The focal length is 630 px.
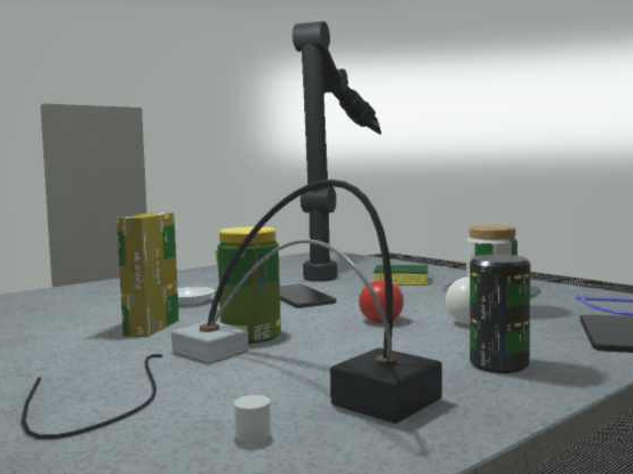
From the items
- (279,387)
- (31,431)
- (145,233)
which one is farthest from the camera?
(145,233)

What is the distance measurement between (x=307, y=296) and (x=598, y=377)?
513mm

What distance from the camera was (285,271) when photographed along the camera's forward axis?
4.486 ft

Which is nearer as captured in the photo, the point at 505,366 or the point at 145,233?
the point at 505,366

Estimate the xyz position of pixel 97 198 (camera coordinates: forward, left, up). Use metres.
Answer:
(2.612, 0.896, 0.160)

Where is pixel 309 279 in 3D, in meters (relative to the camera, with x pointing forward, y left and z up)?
(1.241, 0.014, -0.083)

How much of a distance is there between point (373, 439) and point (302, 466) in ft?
0.240

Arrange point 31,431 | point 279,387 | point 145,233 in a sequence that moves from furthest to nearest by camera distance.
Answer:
point 145,233
point 279,387
point 31,431

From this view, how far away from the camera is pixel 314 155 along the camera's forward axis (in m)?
1.214

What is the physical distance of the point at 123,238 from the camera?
33.88 inches

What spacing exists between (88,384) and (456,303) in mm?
475

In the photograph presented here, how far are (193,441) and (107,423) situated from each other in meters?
0.092

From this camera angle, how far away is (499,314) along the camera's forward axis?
0.673 m

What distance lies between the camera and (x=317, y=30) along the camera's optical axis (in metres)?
1.164

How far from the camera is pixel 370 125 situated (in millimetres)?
1539

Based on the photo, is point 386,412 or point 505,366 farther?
point 505,366

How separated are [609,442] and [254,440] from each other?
2156 millimetres

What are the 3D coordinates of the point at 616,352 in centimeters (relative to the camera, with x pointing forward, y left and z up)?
(74.5, -35.7, -13.8)

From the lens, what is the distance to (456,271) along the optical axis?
131.4 cm

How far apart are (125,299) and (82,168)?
1.860 meters

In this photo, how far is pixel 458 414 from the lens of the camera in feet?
1.901

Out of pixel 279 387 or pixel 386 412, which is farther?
pixel 279 387

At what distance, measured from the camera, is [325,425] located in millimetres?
564
